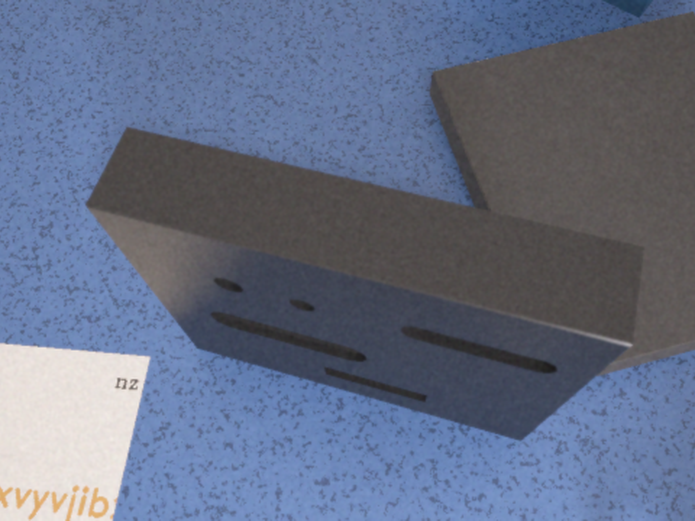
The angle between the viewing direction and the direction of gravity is 25 deg.
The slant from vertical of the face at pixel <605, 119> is 90 deg.
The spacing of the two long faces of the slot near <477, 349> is 1.2 cm.
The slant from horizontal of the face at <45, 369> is 0 deg.
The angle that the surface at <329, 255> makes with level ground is 0 deg.
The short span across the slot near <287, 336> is 1.8 cm.
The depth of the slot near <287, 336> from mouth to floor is 0.4 cm.
